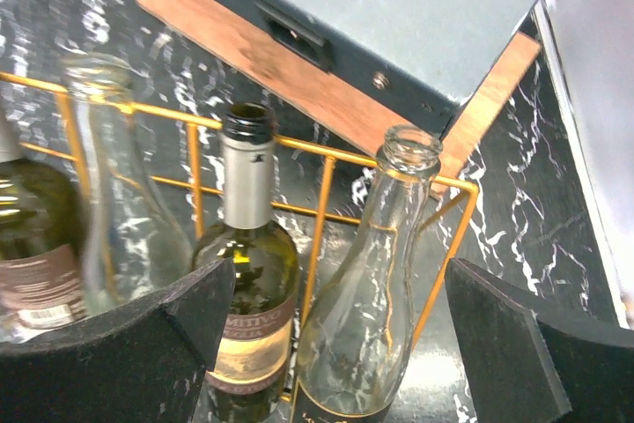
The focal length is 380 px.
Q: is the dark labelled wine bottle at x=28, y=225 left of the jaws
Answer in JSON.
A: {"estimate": true}
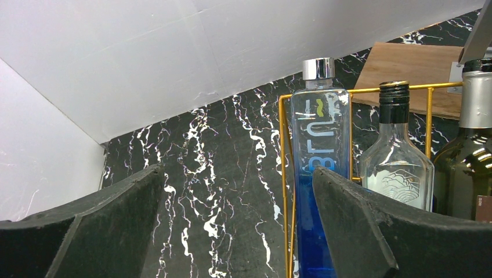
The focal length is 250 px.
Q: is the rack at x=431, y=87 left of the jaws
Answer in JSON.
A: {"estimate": false}
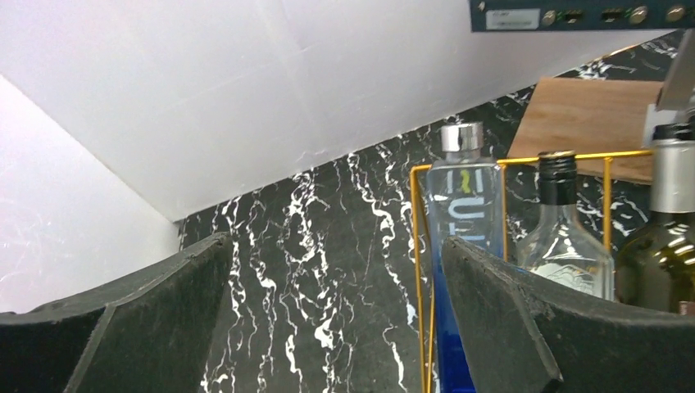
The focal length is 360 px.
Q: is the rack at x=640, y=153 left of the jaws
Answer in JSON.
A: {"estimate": false}
